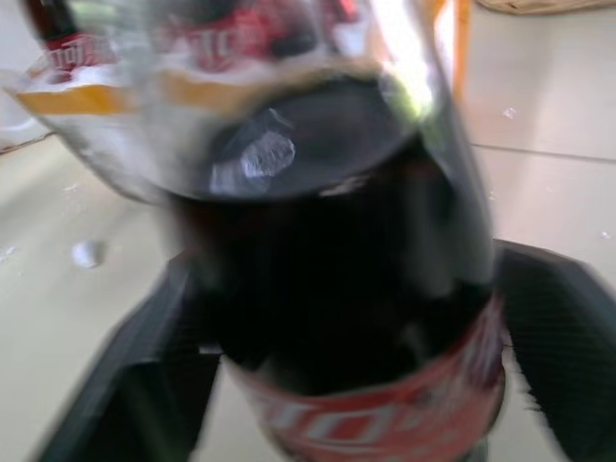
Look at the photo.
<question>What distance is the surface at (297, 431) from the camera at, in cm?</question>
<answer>6.9 cm</answer>
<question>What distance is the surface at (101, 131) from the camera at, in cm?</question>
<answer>23.2 cm</answer>
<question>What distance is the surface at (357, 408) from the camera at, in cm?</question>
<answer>6.0 cm</answer>
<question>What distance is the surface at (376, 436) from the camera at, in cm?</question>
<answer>6.3 cm</answer>
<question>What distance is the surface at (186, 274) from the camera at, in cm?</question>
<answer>7.4 cm</answer>
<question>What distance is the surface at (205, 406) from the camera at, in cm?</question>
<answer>7.1 cm</answer>
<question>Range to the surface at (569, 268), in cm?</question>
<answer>6.8 cm</answer>
